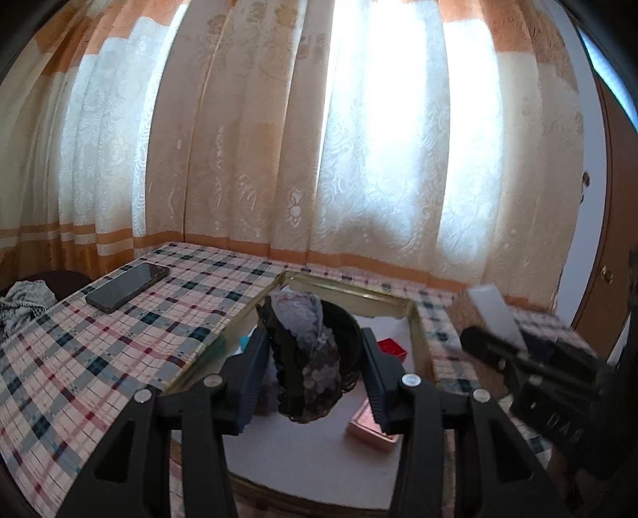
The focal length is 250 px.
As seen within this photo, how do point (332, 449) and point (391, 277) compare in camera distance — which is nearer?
point (332, 449)

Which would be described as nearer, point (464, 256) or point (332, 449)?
point (332, 449)

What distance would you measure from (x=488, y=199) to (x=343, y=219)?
0.327m

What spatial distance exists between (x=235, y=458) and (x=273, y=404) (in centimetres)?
6.3

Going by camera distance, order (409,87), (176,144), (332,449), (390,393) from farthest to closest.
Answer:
1. (176,144)
2. (409,87)
3. (332,449)
4. (390,393)

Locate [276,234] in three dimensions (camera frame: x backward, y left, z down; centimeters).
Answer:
(-51.7, 7.6, -8.3)

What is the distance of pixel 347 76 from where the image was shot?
0.360m

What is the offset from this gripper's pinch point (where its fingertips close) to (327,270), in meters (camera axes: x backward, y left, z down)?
(-0.384, -0.033, -0.039)

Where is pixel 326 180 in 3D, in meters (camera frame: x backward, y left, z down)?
(-0.444, -0.028, -0.177)

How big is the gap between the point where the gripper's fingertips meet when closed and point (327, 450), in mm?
107

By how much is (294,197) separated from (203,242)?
9.94 inches

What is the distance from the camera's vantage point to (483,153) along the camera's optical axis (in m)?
0.369

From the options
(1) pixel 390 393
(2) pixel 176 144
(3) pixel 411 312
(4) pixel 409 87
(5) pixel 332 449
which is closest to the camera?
(1) pixel 390 393

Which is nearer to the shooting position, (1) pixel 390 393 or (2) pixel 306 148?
(1) pixel 390 393

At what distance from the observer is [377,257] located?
522 mm

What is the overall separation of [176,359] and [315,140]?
423 millimetres

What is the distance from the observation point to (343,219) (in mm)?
494

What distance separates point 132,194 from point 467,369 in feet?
2.508

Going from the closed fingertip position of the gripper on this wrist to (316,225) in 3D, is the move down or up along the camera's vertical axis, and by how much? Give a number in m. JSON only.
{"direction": "up", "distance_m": 0.131}

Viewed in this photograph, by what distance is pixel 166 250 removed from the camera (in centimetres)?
49.1

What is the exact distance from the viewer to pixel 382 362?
8.8 centimetres

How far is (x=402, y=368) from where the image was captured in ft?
0.275

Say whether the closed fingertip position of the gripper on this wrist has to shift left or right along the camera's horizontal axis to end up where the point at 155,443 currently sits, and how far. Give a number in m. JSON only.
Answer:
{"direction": "left", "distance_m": 0.047}

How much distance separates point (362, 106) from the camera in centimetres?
39.4

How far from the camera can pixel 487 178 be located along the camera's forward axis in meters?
0.387

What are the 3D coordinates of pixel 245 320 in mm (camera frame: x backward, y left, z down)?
(-253, 72, 51)

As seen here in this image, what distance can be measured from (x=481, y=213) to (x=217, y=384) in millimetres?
550
